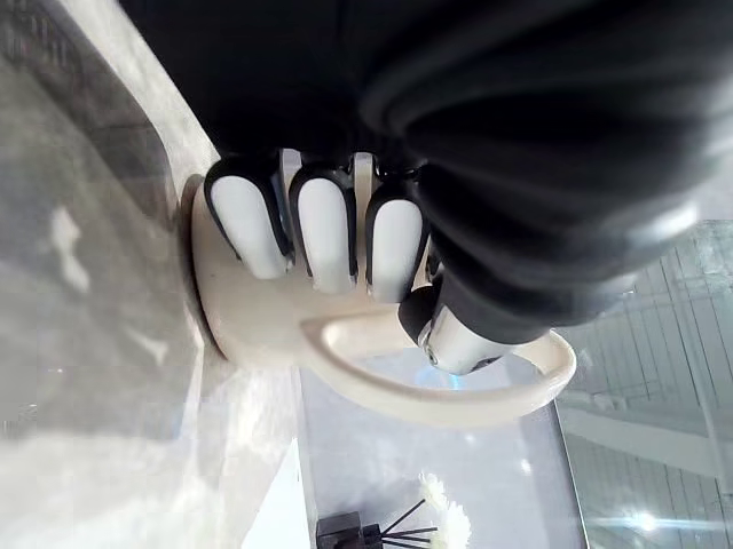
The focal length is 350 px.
the mug at (253, 310) depth value: 13.6 cm
the looped handle at (458, 395) z-depth: 11.2 cm
viewer distance to the spot at pixel (178, 248): 12.6 cm
